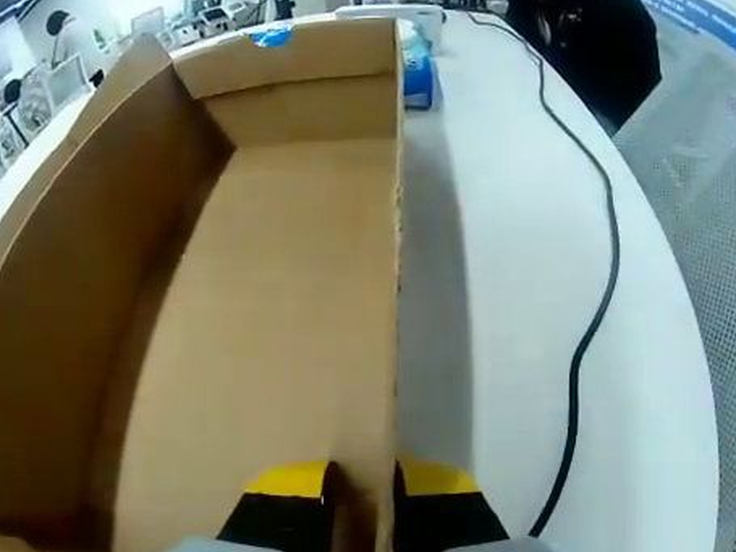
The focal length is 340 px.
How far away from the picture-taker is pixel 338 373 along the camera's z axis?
137 mm

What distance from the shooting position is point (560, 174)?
0.204 metres

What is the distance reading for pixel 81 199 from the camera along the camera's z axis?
120 millimetres

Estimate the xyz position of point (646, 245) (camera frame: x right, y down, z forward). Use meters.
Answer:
(0.181, -0.026, 0.167)

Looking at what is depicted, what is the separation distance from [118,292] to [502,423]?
198mm

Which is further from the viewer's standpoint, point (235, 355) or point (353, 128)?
point (353, 128)

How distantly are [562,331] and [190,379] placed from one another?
0.580 ft

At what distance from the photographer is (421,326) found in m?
0.149

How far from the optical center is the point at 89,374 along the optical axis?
125mm

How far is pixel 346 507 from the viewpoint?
105 mm

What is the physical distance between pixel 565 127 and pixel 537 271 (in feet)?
0.564

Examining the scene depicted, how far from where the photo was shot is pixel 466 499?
0.076 m

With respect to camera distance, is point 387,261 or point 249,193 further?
point 249,193

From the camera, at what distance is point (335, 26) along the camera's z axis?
0.163m

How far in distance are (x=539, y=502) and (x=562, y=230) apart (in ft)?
0.474

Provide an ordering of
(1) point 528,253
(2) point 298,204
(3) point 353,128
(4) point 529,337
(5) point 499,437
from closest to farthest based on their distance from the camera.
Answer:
1. (5) point 499,437
2. (4) point 529,337
3. (1) point 528,253
4. (2) point 298,204
5. (3) point 353,128

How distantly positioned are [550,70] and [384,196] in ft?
1.091

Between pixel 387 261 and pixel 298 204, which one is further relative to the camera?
pixel 298 204

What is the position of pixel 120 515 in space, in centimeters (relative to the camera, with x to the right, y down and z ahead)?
(-11.7, 10.9, 9.8)

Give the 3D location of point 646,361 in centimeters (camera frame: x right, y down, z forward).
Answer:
(14.3, 3.9, 12.7)

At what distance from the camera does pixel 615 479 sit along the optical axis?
99mm

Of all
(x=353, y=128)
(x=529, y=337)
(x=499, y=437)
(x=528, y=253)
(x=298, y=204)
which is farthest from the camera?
(x=353, y=128)

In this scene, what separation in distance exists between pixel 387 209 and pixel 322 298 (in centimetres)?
6.4
